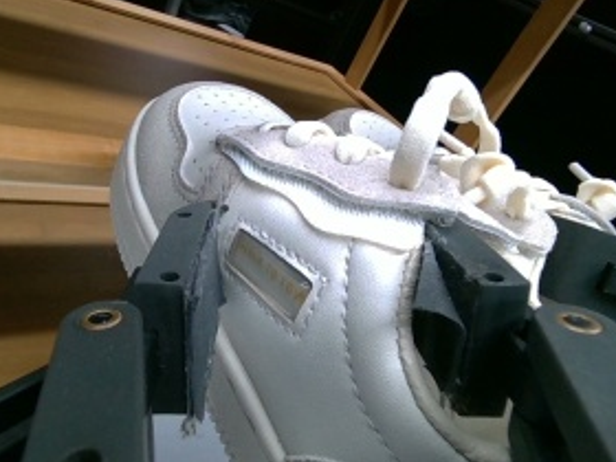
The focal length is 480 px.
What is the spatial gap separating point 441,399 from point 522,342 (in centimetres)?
1.8

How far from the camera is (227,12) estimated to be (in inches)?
81.57

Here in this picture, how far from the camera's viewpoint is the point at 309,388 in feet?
0.289

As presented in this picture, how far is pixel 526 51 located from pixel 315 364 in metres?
0.321

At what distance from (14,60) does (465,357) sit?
245 millimetres

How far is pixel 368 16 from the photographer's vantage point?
1.476 m

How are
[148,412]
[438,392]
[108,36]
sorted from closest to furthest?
[148,412]
[438,392]
[108,36]

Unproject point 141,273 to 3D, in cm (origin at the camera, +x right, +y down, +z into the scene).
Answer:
(-2.6, 0.7, 7.3)

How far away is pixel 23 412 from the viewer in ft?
0.206

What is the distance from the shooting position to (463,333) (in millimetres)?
76

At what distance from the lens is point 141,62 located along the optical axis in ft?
0.983

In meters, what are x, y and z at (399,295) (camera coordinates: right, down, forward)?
(0.016, 0.012, 0.088)

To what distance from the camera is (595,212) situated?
0.162 metres

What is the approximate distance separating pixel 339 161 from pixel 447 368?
4.8 centimetres

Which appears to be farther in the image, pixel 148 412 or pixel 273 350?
pixel 273 350

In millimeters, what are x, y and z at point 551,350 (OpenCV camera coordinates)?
(32, 16, 66)

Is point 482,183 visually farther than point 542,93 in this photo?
No

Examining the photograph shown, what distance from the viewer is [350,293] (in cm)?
8.8

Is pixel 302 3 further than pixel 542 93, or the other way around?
pixel 302 3

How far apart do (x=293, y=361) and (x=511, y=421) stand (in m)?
0.037

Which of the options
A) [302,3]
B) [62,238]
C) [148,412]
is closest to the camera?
[148,412]

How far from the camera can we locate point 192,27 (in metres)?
0.378
